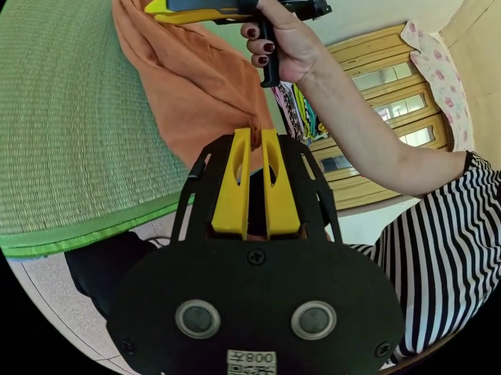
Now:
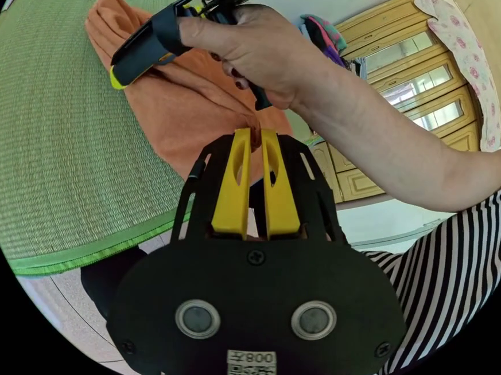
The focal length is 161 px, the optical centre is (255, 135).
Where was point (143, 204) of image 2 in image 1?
[150, 184]
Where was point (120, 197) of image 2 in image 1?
[129, 174]
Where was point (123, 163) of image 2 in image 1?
[134, 141]
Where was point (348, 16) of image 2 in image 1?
[336, 40]
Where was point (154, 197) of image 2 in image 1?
[160, 178]
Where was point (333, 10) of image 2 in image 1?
[323, 33]
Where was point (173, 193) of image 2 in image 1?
[177, 177]
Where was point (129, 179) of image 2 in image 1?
[139, 158]
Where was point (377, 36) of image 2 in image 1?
[360, 63]
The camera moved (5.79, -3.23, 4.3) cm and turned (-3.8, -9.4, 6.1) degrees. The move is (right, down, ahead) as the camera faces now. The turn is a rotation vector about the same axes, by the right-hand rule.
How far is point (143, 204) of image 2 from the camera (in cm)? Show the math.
Match in image 1: (150, 184)
Lens distortion: too large to triangulate
Depth: about 21.0 cm
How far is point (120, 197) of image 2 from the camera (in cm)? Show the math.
Match in image 1: (129, 174)
Lens distortion: too large to triangulate
Depth: about 18.5 cm
